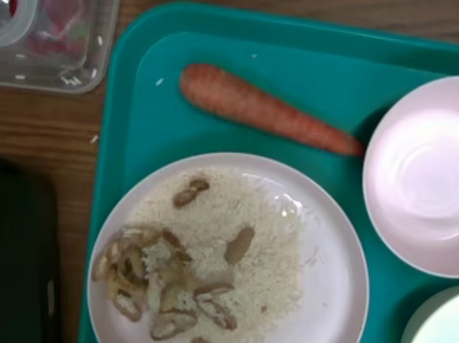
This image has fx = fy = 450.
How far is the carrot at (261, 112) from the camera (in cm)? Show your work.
Real span ≈ 12.1 cm
Endpoints: (181, 75), (353, 155)
Span in the image = √((353 − 181)² + (155 − 75)²) = 190 px
Depth = focal length × real span ÷ span in the image = 450 × 12.1 ÷ 190 = 28.7 cm
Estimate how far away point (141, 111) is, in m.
0.305
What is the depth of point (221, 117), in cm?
29.4
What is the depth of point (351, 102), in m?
0.310
